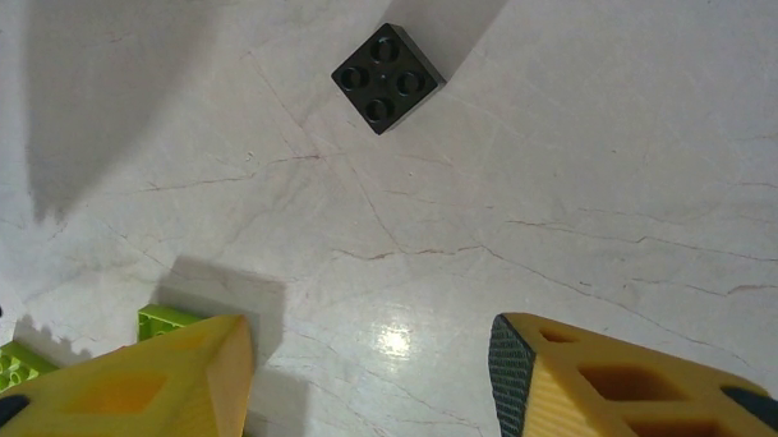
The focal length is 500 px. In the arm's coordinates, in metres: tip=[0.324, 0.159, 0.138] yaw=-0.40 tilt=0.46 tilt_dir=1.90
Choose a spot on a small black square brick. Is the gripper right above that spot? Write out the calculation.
Small black square brick: pixel (387, 77)
Going straight down, the gripper lands at: (464, 200)
Offset right in the picture ≈ -0.027 m
Offset up in the picture ≈ 0.051 m
Picture right, in the arm's axes = (cos(yaw), sin(yaw)) = (cos(-0.40), sin(-0.40)) = (0.921, -0.389)
Picture up, in the arm's axes = (-sin(yaw), cos(yaw)) = (0.389, 0.921)
Move = offset right * picture right + offset up * picture up = -0.027 * (0.921, -0.389) + 0.051 * (0.389, 0.921) = (-0.005, 0.057) m
Goal = tip + move = (0.324, 0.159) + (-0.005, 0.057) = (0.319, 0.216) m
Distance to move = sqrt((-0.005)^2 + 0.057^2) = 0.057 m
Lined up (within 0.02 m)? 0.057 >= 0.02, so no
